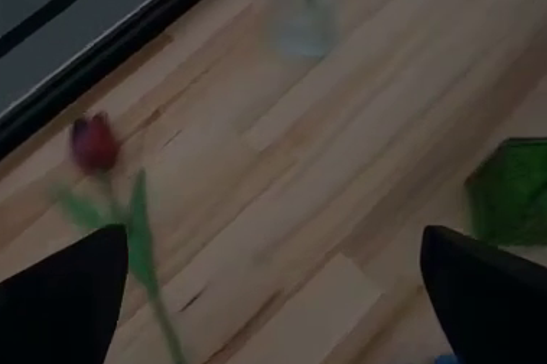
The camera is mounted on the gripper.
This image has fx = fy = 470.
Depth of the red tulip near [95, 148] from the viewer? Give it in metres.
0.363
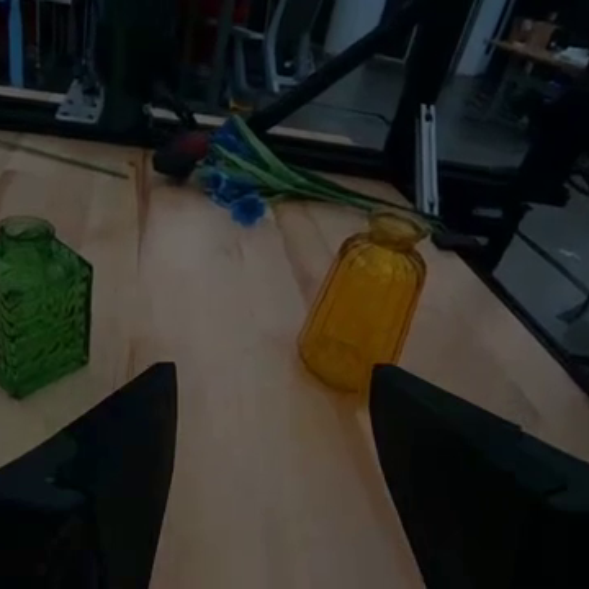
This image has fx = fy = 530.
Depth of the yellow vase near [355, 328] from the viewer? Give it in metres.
0.328
